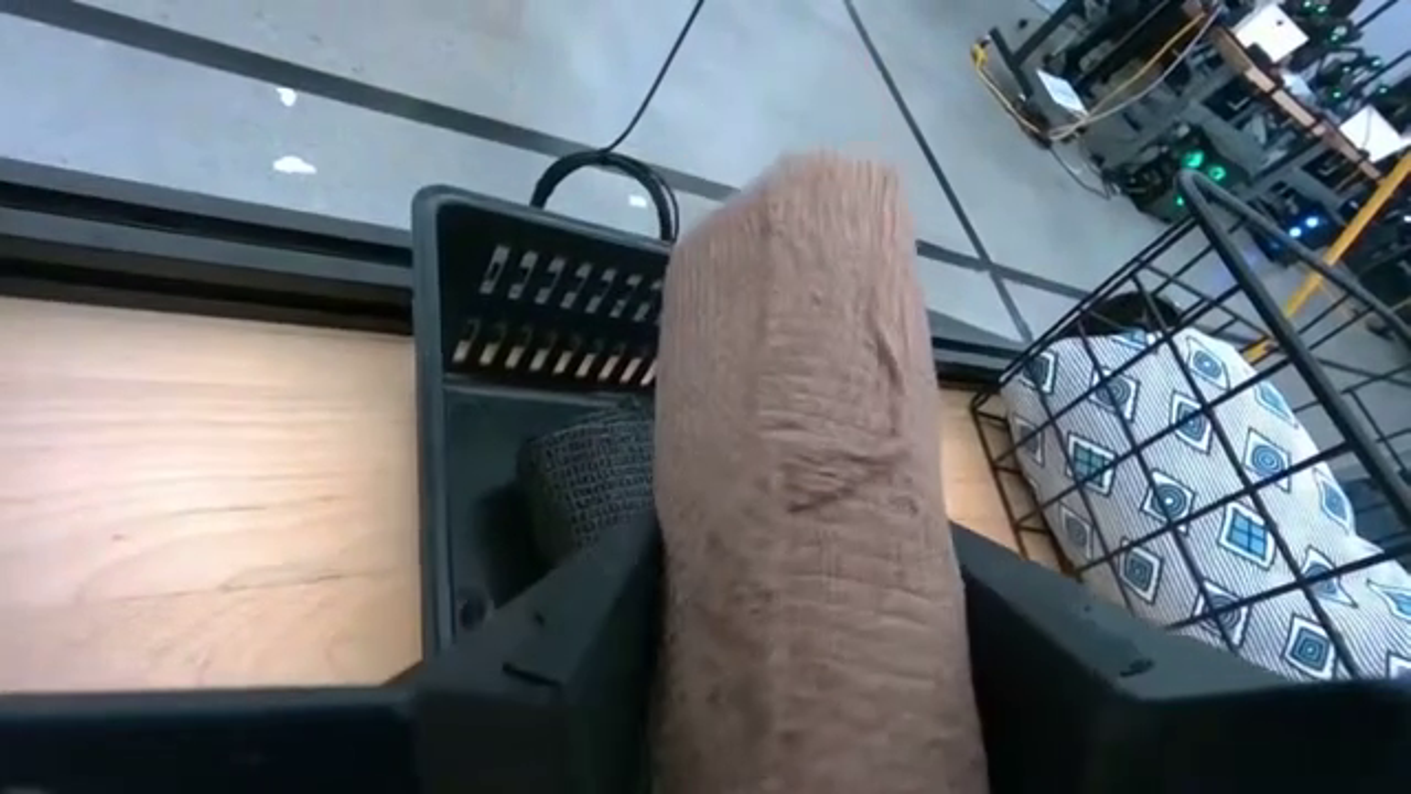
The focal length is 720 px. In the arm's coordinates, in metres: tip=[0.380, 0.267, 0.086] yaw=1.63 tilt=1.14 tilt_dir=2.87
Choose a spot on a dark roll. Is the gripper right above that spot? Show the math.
Dark roll: at (587, 477)
Spot straight below the gripper: (777, 530)
Offset right in the image ≈ -0.008 m
Offset up in the image ≈ 0.039 m
Image right, in the arm's axes = (cos(yaw), sin(yaw)) = (cos(1.63), sin(1.63)) = (-0.059, 0.998)
Image up, in the arm's axes = (-sin(yaw), cos(yaw)) = (-0.998, -0.059)
Move = offset right * image right + offset up * image up = -0.008 * (-0.059, 0.998) + 0.039 * (-0.998, -0.059) = (-0.038, -0.010) m
Target = tip + move = (0.380, 0.267) + (-0.038, -0.010) = (0.342, 0.257) m
Distance to move = sqrt((-0.038)^2 + (-0.010)^2) = 0.039 m
Lined up (within 0.02 m)? 0.039 >= 0.02, so no
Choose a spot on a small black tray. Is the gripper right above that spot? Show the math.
Small black tray: at (477, 508)
Spot straight below the gripper: (777, 530)
Offset right in the image ≈ -0.026 m
Offset up in the image ≈ 0.035 m
Image right, in the arm's axes = (cos(yaw), sin(yaw)) = (cos(1.63), sin(1.63)) = (-0.059, 0.998)
Image up, in the arm's axes = (-sin(yaw), cos(yaw)) = (-0.998, -0.059)
Move = offset right * image right + offset up * image up = -0.026 * (-0.059, 0.998) + 0.035 * (-0.998, -0.059) = (-0.033, -0.028) m
Target = tip + move = (0.380, 0.267) + (-0.033, -0.028) = (0.347, 0.239) m
Distance to move = sqrt((-0.033)^2 + (-0.028)^2) = 0.043 m
Lined up (within 0.02 m)? 0.043 >= 0.02, so no
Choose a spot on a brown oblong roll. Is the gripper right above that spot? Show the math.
Brown oblong roll: at (805, 442)
Spot straight below the gripper: (777, 530)
Offset right in the image ≈ -0.017 m (measured in the arm's xy plane; from this camera angle, the point appears right of the landing spot)
Offset up in the image ≈ -0.007 m (measured in the arm's xy plane; from this camera angle, the point appears above the landing spot)
Image right, in the arm's axes = (cos(yaw), sin(yaw)) = (cos(1.63), sin(1.63)) = (-0.059, 0.998)
Image up, in the arm's axes = (-sin(yaw), cos(yaw)) = (-0.998, -0.059)
Move = offset right * image right + offset up * image up = -0.017 * (-0.059, 0.998) + (-0.007) * (-0.998, -0.059) = (0.008, -0.017) m
Target = tip + move = (0.380, 0.267) + (0.008, -0.017) = (0.388, 0.250) m
Distance to move = sqrt(0.008^2 + (-0.017)^2) = 0.019 m
Lined up (within 0.02 m)? 0.019 < 0.02, so yes
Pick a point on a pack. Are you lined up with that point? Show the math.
Pack: at (1193, 497)
Spot straight below the gripper: (777, 530)
Offset right in the image ≈ 0.205 m
Offset up in the image ≈ 0.083 m
Image right, in the arm's axes = (cos(yaw), sin(yaw)) = (cos(1.63), sin(1.63)) = (-0.059, 0.998)
Image up, in the arm's axes = (-sin(yaw), cos(yaw)) = (-0.998, -0.059)
Move = offset right * image right + offset up * image up = 0.205 * (-0.059, 0.998) + 0.083 * (-0.998, -0.059) = (-0.095, 0.200) m
Target = tip + move = (0.380, 0.267) + (-0.095, 0.200) = (0.285, 0.467) m
Distance to move = sqrt((-0.095)^2 + 0.200^2) = 0.221 m
Lined up (within 0.02 m)? 0.221 >= 0.02, so no
